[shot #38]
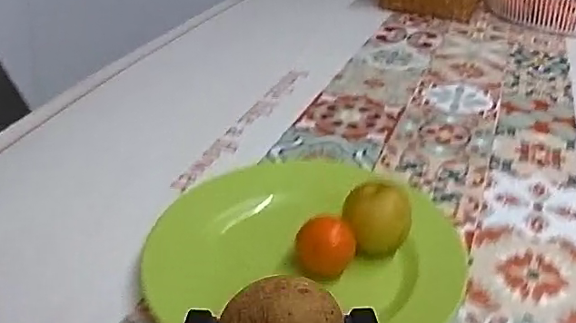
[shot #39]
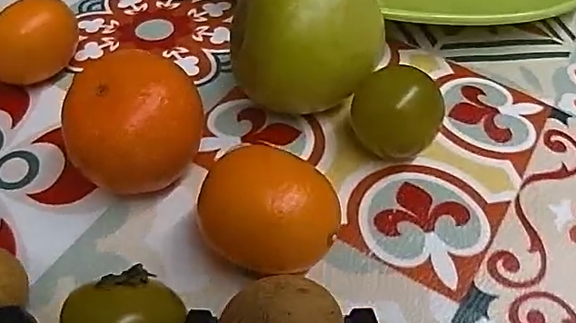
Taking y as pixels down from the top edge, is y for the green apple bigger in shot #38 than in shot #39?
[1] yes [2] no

1

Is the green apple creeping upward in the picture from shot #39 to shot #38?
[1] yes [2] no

2

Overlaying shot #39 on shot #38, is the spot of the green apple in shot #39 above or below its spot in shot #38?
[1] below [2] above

2

